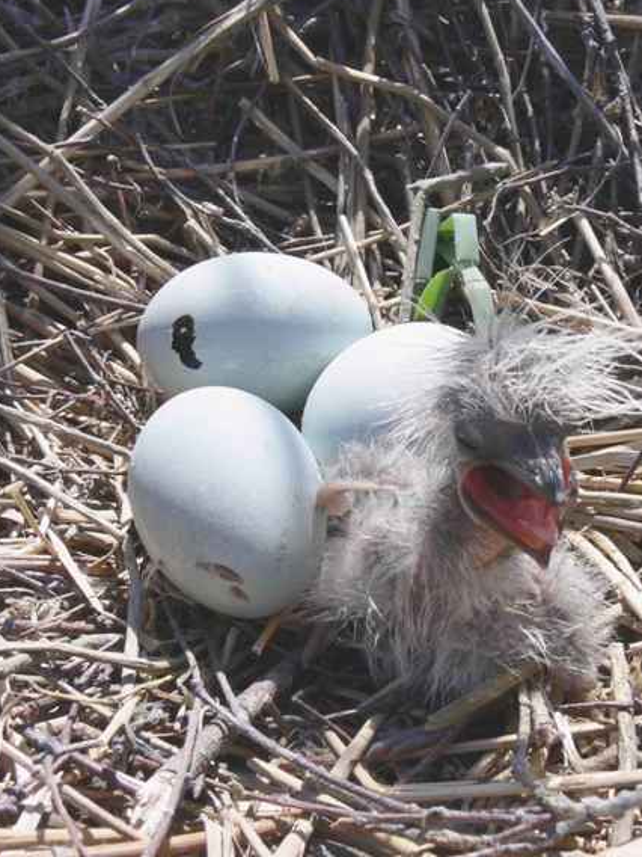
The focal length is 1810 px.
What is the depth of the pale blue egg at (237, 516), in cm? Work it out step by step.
Edge pixels: (224, 387), (225, 615)
Physical size ≈ 5.1 cm
Size in pixels = sqrt((225 - 224)^2 + (615 - 387)^2) = 228 px
Depth = focal length * physical size / size in pixels = 1810 * 5.1 / 228 = 40.5 cm
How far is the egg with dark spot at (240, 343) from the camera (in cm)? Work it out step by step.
Edge pixels: (136, 329), (373, 329)
Physical size ≈ 5.8 cm
Size in pixels = 373 - 136 = 237 px
Depth = focal length * physical size / size in pixels = 1810 * 5.8 / 237 = 44.3 cm
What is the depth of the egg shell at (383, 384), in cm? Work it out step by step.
Edge pixels: (316, 459), (459, 329)
Physical size ≈ 4.6 cm
Size in pixels = sqrt((459 - 316)^2 + (459 - 329)^2) = 193 px
Depth = focal length * physical size / size in pixels = 1810 * 4.6 / 193 = 43.1 cm
